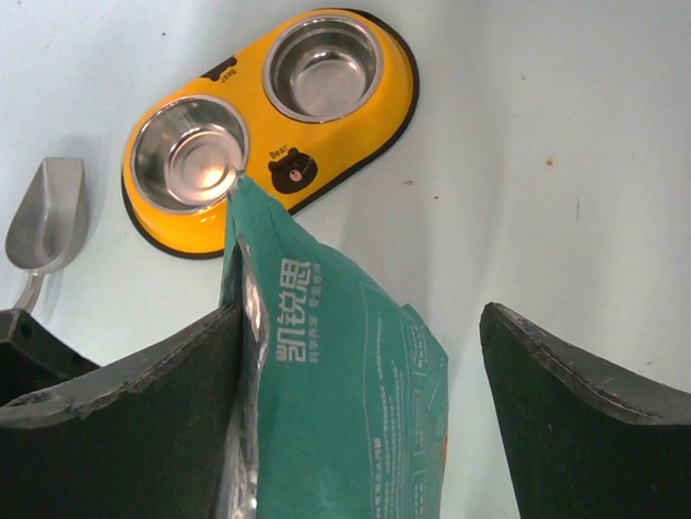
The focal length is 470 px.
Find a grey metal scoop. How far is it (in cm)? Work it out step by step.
Position in the image: (46, 233)
Edges: (13, 217), (79, 249)
Size in pixels = sqrt((79 - 13)**2 + (249 - 217)**2) = 73 px
Real size ~ 8.5 cm
Depth = focal length * real size / size in pixels = 470 * 8.5 / 73 = 54.7 cm
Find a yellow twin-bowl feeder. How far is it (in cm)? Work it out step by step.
Position in the image: (301, 107)
Edges: (223, 61), (311, 200)
Size in pixels = sqrt((311 - 223)**2 + (200 - 61)**2) = 165 px
Real size ~ 18.9 cm
Depth = focal length * real size / size in pixels = 470 * 18.9 / 165 = 53.8 cm
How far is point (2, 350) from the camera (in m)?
0.215
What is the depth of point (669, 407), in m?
0.069
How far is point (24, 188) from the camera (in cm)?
58.5
